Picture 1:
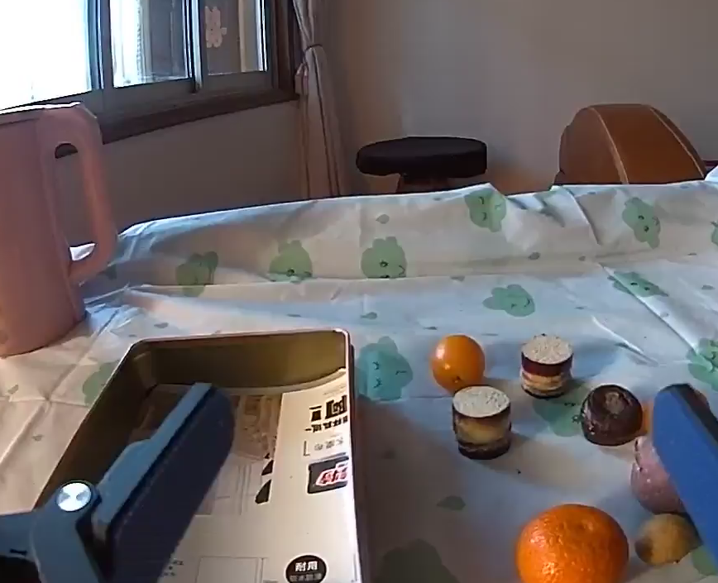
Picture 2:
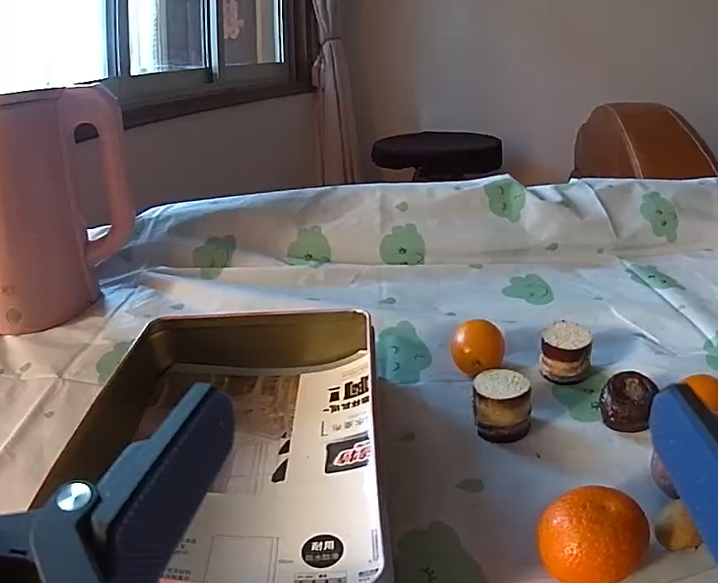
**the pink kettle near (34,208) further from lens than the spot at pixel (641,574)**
yes

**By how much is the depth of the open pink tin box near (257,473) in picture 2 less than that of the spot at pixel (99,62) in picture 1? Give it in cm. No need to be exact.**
103

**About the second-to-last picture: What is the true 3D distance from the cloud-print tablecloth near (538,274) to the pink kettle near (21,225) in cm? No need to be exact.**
49

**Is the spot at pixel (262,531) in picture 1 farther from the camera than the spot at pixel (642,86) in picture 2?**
no

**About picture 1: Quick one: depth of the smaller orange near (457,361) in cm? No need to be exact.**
31

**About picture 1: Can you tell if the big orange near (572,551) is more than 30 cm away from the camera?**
no

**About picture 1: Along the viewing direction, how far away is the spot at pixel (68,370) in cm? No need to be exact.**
37

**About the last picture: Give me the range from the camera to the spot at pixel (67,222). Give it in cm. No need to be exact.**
42

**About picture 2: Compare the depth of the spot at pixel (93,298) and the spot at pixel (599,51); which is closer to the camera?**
spot at pixel (93,298)

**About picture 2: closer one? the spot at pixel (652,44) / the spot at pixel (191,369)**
spot at pixel (191,369)

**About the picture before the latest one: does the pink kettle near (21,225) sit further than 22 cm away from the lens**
yes

